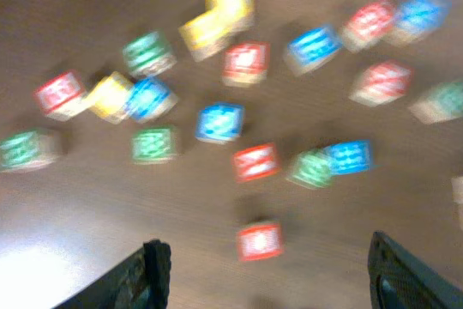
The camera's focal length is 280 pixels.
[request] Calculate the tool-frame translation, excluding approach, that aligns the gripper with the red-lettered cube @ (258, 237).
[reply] left 0.1 centimeters and down 12.5 centimeters
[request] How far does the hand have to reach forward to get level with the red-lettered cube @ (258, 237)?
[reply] 14.4 centimeters
